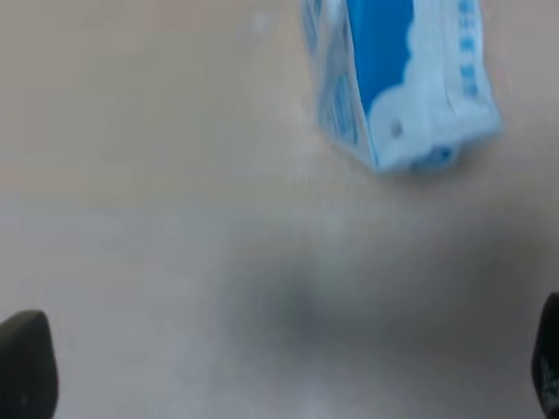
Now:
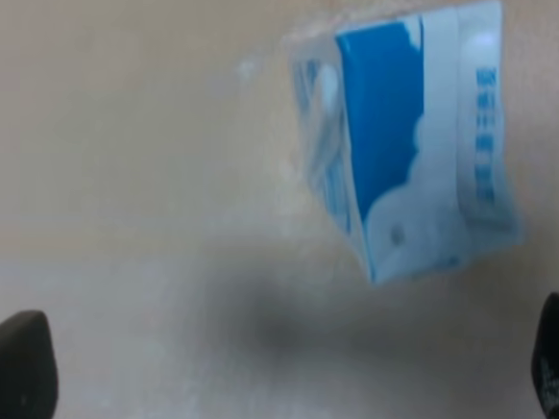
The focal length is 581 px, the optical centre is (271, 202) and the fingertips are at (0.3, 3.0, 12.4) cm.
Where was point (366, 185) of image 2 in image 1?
[368, 83]
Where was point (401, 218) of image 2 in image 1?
[400, 113]
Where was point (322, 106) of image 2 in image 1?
[328, 23]
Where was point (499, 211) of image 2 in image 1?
[482, 103]
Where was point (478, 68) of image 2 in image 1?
out of view
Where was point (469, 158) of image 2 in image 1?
[454, 56]
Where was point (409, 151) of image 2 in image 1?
[403, 54]
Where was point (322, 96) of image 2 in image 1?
[327, 15]
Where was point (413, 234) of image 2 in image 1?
[410, 126]
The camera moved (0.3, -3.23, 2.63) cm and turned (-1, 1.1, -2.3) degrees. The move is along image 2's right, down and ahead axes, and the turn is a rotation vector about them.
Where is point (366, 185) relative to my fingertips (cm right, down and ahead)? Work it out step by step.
Match in image 1: (368, 83)
Lens distortion: small
With the camera's turn undone = (368, 83) rotated by (1, -1.1, 2.3) degrees = (362, 77)
Shift in y = 77 - 185 = -108 px
Pixels from centre = 77 - 202 = -125 px
Depth = (focal length * move down - pixels from centre * move ahead) / shift = (581 * (-3.23) - (-125) * 2.63) / (-108) = (-1876.63 - (-328.75)) / (-108) = -1547.88 / (-108) = 14.3 cm
Right of the camera = (x - centre x) * depth / focal length = (366 - 271) * 14.3 / 581 = 2.3 cm
Down from the camera = (y - centre y) * depth / focal length = (185 - 202) * 14.3 / 581 = -0.4 cm
From the fingertips = (right, down, depth) - fingertips = (2.3, -0.4, 14.3) - (0.3, 3.0, 12.4) = (2.0, -3.4, 1.9) cm
Would the fingertips close on that exact spot? no
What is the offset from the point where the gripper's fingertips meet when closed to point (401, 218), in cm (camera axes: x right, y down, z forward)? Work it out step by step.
Match in image 1: (400, 113)
Lens distortion: small
With the camera's turn undone = (400, 113) rotated by (1, -1.1, 2.3) degrees = (392, 108)
Shift in y = 108 - 218 = -110 px
Pixels from centre = 108 - 202 = -94 px
Depth = (focal length * move down - pixels from centre * move ahead) / shift = (581 * (-3.23) - (-94) * 2.63) / (-110) = (-1876.63 - (-247.22)) / (-110) = -1629.41 / (-110) = 14.8 cm
Right of the camera = (x - centre x) * depth / focal length = (401 - 271) * 14.8 / 581 = 3.3 cm
Down from the camera = (y - centre y) * depth / focal length = (218 - 202) * 14.8 / 581 = 0.4 cm
From the fingertips = (right, down, depth) - fingertips = (3.3, 0.4, 14.8) - (0.3, 3.0, 12.4) = (3.0, -2.6, 2.4) cm
Would the fingertips close on that exact spot? no
